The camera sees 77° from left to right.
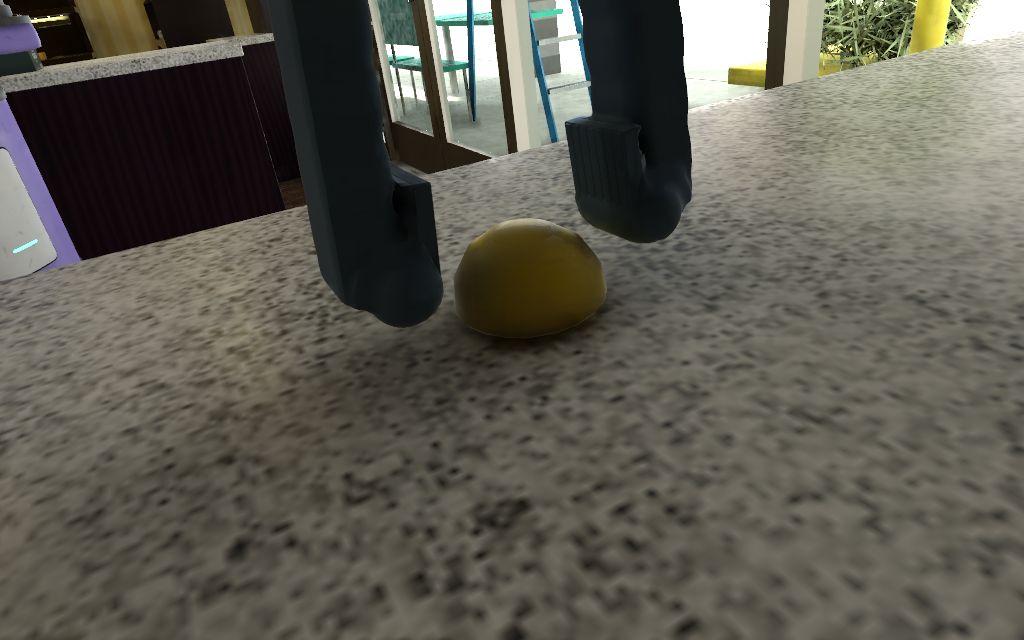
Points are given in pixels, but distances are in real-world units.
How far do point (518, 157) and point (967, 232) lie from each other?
0.274m

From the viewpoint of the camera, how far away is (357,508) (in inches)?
6.28

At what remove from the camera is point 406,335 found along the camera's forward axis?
0.777 ft

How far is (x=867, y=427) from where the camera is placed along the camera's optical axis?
164 millimetres

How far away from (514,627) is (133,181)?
8.366ft

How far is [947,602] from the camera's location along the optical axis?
11.9 cm

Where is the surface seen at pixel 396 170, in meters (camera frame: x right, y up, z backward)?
(-0.038, 0.049, -0.210)

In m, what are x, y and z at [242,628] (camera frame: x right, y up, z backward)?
(-0.055, -0.063, -0.132)

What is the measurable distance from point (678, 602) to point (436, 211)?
275 millimetres

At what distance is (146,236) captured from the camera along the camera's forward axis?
7.620ft

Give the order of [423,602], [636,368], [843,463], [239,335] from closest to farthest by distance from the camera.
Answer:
[423,602] < [843,463] < [636,368] < [239,335]

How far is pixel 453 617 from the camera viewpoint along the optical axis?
0.423ft

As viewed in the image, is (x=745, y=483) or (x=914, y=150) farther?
(x=914, y=150)

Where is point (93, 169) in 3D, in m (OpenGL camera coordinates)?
(-1.410, 0.507, -2.174)

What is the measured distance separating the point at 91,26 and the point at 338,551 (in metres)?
6.946

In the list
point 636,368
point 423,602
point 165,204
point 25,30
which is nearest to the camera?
point 423,602

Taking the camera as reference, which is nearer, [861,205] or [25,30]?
[861,205]

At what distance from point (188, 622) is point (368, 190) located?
11.6 centimetres

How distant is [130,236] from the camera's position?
7.541ft

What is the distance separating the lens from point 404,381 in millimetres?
209

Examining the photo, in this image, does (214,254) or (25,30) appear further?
(25,30)

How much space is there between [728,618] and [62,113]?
100.93 inches

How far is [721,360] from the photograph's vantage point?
198mm
